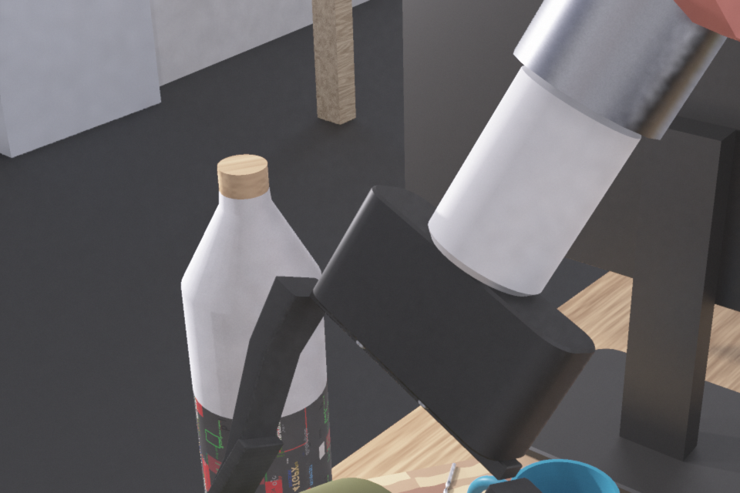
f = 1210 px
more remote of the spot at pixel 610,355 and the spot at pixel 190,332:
spot at pixel 610,355
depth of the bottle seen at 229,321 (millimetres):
725
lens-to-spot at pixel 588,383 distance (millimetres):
1037
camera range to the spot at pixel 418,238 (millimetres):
419
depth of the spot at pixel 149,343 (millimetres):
2773
